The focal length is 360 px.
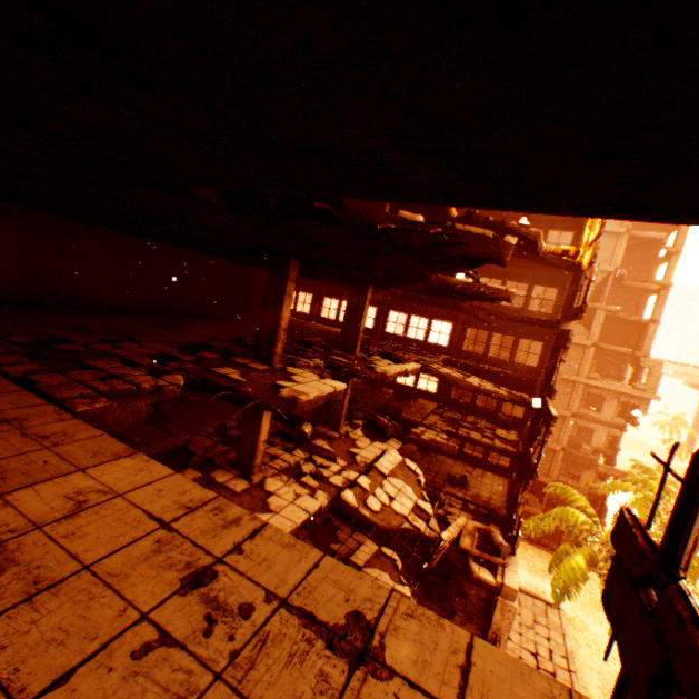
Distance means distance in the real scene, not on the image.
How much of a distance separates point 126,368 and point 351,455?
7.75 metres

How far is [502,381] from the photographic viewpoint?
20454 mm

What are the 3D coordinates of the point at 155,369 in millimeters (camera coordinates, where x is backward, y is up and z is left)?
(-6496, -360, 3553)

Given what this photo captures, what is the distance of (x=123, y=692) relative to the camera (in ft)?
5.30

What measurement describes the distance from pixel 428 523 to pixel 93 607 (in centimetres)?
939

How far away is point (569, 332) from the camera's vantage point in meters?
13.0

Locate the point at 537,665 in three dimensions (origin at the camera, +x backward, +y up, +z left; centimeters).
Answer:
(-1968, -1740, -1037)

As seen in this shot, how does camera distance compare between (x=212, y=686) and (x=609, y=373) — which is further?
(x=609, y=373)

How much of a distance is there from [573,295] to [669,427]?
7747 centimetres

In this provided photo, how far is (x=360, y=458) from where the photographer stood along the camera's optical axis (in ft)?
38.1

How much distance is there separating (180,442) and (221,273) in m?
9.16

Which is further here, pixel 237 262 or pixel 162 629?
pixel 237 262

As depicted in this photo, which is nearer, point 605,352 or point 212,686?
point 212,686

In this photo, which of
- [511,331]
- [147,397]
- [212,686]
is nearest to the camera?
[212,686]

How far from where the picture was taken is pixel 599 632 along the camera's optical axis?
23.3 m

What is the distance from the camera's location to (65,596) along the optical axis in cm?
200

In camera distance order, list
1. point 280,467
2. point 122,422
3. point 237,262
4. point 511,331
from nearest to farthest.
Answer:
point 122,422
point 280,467
point 237,262
point 511,331

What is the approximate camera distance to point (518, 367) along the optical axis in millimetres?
20078

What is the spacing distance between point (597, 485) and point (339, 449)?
23.9m

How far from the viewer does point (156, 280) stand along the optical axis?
13.9 meters

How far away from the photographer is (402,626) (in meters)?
2.26

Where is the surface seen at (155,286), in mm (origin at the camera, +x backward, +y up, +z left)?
(-13921, 2494, 7619)

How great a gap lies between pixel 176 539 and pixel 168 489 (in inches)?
26.2
